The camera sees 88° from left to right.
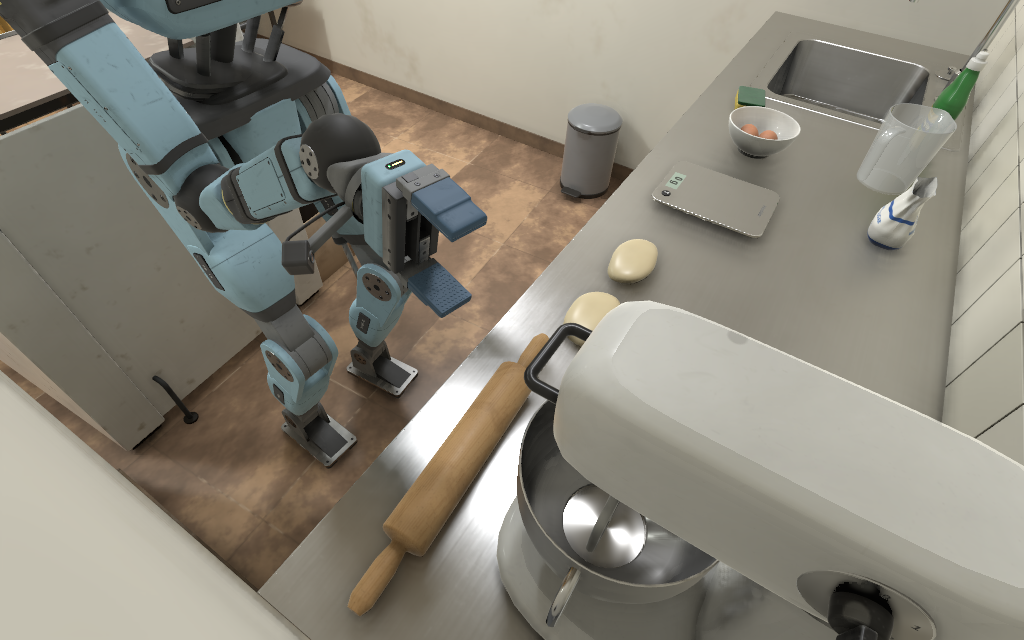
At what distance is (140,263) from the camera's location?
140.0 cm

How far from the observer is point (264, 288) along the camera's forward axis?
3.499ft

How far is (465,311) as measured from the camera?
2071 millimetres

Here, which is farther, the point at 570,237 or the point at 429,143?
the point at 429,143

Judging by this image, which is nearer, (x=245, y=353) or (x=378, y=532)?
(x=378, y=532)

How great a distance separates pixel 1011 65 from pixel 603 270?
1179 millimetres

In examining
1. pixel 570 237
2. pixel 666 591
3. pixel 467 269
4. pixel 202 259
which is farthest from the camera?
pixel 570 237

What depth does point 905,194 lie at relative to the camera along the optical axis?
37.63 inches

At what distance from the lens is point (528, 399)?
2.430 ft

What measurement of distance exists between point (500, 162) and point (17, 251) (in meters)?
2.038

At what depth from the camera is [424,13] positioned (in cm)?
274.0

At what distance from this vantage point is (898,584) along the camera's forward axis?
0.285m

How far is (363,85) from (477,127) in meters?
0.862

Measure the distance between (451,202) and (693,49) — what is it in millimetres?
2142

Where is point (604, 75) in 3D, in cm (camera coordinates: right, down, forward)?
(42.4, -112.0, 242.1)

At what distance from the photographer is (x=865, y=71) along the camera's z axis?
5.378 feet

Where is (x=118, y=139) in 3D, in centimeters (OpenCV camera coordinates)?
(-52.9, -24.3, 71.1)

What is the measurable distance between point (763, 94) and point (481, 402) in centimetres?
115.2

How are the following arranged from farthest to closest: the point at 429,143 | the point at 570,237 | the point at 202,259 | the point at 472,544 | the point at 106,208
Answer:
the point at 429,143 → the point at 570,237 → the point at 106,208 → the point at 202,259 → the point at 472,544

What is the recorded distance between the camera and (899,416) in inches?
13.09

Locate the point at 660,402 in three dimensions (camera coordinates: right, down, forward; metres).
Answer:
(0.093, 0.052, 0.332)

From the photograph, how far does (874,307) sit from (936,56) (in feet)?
4.173

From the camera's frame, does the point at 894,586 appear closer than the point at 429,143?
Yes
